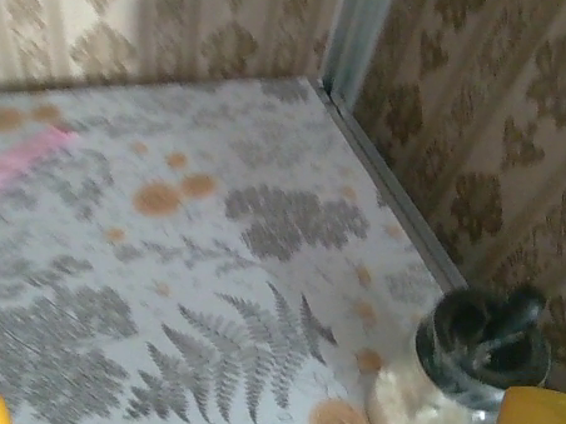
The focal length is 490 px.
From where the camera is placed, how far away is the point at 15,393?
0.291 m

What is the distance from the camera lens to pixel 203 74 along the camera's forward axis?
0.581 m

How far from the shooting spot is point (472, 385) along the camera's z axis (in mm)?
241

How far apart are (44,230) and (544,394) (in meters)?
0.377

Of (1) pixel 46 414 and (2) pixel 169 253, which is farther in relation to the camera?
(2) pixel 169 253

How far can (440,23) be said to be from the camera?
0.480m

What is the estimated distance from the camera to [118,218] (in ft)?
1.316

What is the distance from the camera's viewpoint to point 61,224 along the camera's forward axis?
1.266 ft

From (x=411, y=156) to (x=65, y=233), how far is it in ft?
1.192

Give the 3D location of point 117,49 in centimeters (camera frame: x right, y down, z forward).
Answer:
(-17.9, -17.5, 52.0)

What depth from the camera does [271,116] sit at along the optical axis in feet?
1.761

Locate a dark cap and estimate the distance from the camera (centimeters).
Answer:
[471,369], 24.1 centimeters

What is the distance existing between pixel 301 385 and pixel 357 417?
0.139ft

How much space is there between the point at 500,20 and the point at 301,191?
8.54 inches

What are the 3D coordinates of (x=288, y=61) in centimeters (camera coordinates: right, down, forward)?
(0.6, -18.5, 61.1)

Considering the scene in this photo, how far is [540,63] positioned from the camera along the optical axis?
384 mm

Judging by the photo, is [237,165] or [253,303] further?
[237,165]

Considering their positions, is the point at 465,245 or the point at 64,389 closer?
the point at 64,389
